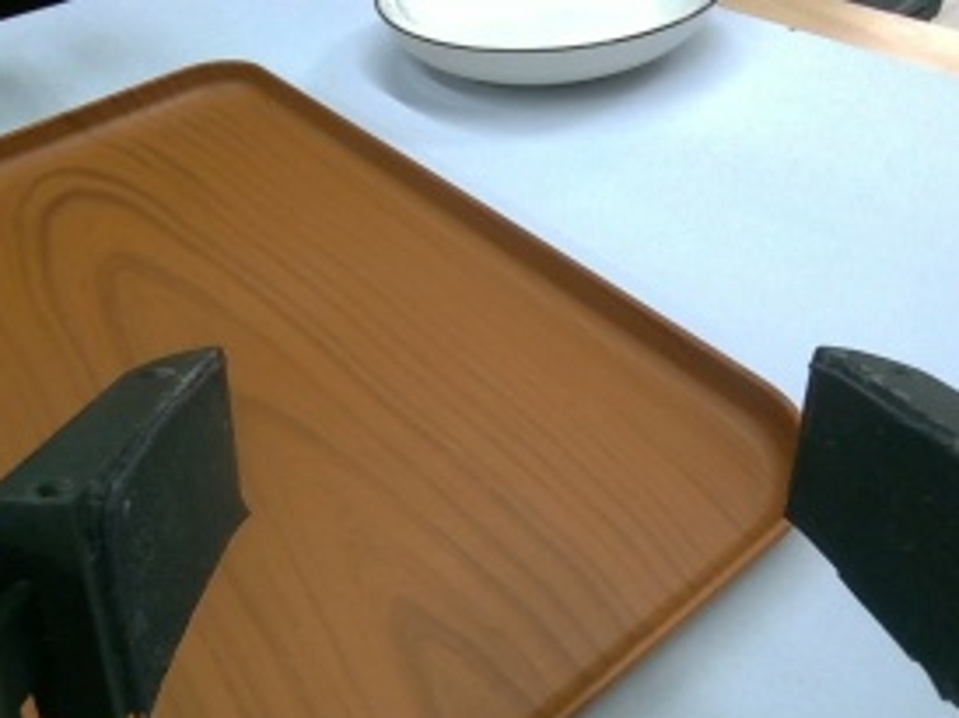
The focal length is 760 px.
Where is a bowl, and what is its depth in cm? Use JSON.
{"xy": [509, 54], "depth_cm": 35.2}
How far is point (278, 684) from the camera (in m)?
0.18
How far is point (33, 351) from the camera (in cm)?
27.2
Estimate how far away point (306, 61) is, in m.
0.43
